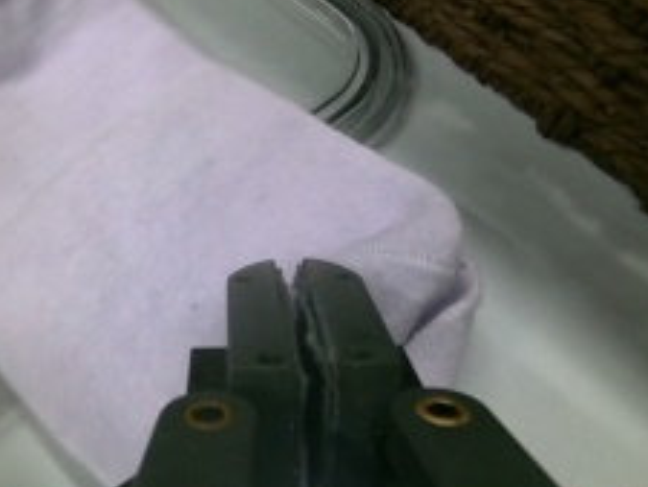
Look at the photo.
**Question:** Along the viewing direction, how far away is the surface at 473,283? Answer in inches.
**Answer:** About 4.2 inches from the camera.

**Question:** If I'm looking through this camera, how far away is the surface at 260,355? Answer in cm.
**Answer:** Around 7.3 centimeters.

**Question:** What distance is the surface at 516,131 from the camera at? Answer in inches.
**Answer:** 6.0 inches.

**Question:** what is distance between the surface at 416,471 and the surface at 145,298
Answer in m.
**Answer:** About 0.057 meters apart.

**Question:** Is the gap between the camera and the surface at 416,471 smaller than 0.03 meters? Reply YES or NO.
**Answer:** NO.

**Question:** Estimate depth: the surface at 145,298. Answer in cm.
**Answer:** The camera is 10.0 centimeters from the surface at 145,298.

